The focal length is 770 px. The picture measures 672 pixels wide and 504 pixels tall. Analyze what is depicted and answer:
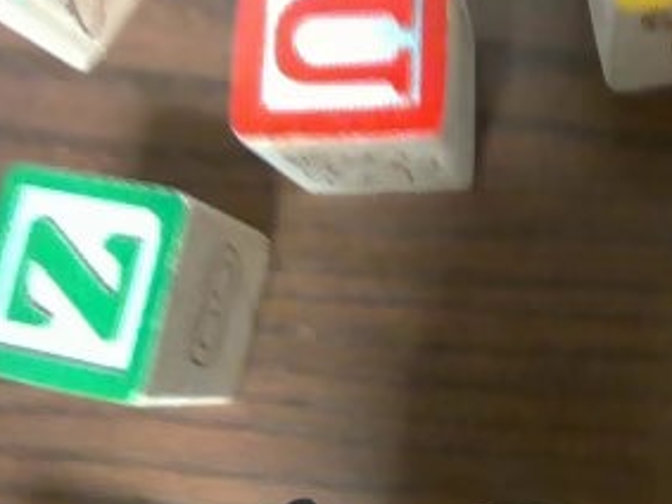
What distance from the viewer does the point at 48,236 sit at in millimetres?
117

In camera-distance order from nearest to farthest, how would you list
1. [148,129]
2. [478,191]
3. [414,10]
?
[414,10]
[478,191]
[148,129]

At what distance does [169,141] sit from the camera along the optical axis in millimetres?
149

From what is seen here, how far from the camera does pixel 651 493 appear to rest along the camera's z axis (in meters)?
0.113

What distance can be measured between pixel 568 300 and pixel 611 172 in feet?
0.075

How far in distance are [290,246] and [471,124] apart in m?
0.038

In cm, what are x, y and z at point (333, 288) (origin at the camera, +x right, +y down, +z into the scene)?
(0.0, 0.6, 13.5)

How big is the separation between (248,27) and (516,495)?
3.21 inches

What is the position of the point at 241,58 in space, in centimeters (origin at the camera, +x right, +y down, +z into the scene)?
(-1.3, -2.7, 11.3)

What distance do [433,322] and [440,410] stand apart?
1.5cm

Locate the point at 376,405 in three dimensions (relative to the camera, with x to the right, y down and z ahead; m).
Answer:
(0.007, 0.026, 0.129)

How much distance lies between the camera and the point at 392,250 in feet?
0.435

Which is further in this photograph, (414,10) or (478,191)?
(478,191)

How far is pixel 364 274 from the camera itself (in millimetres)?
133

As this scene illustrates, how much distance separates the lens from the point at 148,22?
6.11 inches

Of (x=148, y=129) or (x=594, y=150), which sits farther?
(x=148, y=129)

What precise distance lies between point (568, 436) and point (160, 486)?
0.070 metres

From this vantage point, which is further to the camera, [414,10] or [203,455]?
[203,455]

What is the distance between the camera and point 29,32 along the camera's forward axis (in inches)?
5.73

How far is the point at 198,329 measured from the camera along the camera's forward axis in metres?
0.120

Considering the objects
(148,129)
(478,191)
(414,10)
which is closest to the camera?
(414,10)

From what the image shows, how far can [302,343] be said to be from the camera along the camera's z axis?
0.135 meters
